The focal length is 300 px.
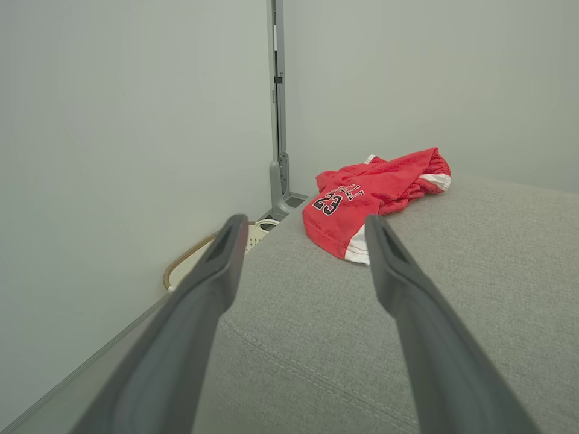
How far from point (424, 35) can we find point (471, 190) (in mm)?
483

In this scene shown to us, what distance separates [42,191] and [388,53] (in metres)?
0.82

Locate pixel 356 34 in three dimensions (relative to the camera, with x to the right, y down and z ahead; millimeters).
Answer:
(184, -503, 780)

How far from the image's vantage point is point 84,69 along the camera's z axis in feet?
1.38

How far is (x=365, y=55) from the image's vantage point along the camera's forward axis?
2.605 ft

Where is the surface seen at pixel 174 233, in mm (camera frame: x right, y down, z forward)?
(-256, 37, 658)

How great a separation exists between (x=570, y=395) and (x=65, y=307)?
2.112 ft

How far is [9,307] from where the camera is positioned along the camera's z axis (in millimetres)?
412

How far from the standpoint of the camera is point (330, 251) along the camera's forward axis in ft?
1.15

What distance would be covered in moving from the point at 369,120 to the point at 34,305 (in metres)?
0.87

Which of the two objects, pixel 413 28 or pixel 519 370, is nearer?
pixel 519 370

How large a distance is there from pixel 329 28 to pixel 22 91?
0.74 m

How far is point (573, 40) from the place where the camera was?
577 millimetres

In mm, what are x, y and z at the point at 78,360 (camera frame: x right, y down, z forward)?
(-381, 261, 527)

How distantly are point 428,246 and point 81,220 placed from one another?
521 millimetres

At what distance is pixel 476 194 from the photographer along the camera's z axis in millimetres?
448

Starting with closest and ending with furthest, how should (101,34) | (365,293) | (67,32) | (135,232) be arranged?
(365,293)
(67,32)
(101,34)
(135,232)

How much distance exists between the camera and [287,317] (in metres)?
0.29

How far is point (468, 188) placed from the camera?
1.553 feet

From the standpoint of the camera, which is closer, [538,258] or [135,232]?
[538,258]

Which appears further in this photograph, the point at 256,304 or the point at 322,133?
the point at 322,133

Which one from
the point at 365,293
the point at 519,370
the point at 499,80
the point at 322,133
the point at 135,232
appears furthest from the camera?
the point at 322,133

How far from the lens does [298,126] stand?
1.00 metres
